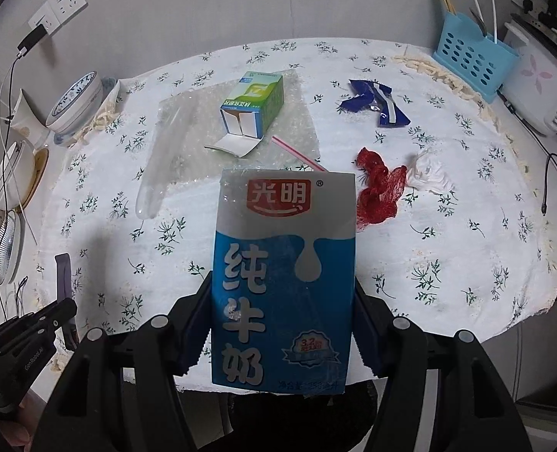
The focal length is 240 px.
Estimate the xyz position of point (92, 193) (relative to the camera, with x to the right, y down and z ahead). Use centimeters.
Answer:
(-28.9, -4.7, 28.1)

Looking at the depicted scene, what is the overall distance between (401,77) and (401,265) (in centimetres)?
31.6

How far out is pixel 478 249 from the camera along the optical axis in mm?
199

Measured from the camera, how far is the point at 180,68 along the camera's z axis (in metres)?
0.364

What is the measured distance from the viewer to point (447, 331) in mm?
176

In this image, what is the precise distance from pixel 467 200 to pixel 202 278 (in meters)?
0.316

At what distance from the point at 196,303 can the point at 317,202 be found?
68 millimetres

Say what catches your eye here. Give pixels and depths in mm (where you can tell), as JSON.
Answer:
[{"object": "rice cooker", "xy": [542, 91]}, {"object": "green box", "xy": [252, 104], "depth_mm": 225}, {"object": "clear plastic sleeve", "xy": [162, 160]}, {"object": "red-striped straw", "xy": [297, 154], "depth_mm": 260}, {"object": "blue wrapper", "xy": [375, 102], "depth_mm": 262}, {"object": "white tissue", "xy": [431, 171], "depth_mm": 207}]

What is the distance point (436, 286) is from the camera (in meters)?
0.195

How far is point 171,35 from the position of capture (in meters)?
0.318

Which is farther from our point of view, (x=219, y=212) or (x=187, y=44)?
(x=187, y=44)

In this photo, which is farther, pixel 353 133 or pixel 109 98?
pixel 109 98

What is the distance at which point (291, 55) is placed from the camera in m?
0.340

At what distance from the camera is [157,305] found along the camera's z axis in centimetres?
21.7

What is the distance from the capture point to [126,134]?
31.5cm

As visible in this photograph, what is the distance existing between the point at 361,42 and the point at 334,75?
157mm

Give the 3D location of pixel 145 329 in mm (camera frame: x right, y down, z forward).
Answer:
(-48, 38, 70)

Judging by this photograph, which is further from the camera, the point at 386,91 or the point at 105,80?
the point at 105,80
